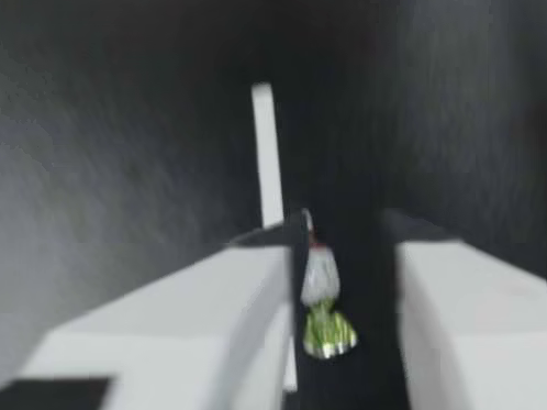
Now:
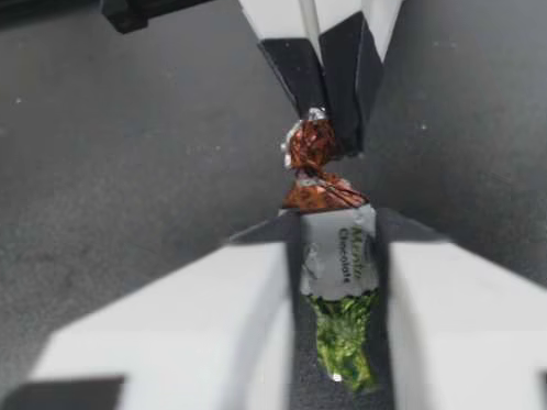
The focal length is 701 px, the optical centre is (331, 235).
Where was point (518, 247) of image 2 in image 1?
[379, 9]
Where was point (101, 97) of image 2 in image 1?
out of view
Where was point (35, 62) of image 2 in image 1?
out of view
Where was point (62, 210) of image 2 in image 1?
out of view
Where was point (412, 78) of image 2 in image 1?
out of view
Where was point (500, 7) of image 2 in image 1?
out of view
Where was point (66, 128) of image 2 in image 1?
out of view
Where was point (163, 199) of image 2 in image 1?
out of view
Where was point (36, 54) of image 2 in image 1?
out of view
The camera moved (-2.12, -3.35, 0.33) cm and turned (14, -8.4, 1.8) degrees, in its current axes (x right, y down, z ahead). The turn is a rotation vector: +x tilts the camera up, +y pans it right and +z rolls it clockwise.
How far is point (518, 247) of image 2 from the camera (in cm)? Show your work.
Same point in image 1: (379, 9)
Lens distortion: small
Without the rotation = (379, 9) rotated by (-14, 8.4, -1.8) degrees = (475, 182)
Parallax in y = 182 - 247 = -65 px
Pixels from centre = 182 - 235 = -53 px
Depth = (focal length × move down - pixels from centre × move ahead) / parallax = (701 × (-3.35) - (-53) × 0.33) / (-65) = (-2348.35 - (-17.49)) / (-65) = -2330.86 / (-65) = 35.9 cm
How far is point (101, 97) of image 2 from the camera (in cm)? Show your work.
Same point in image 1: out of view, so can't triangulate
Depth by eye ≈ 48.9 cm
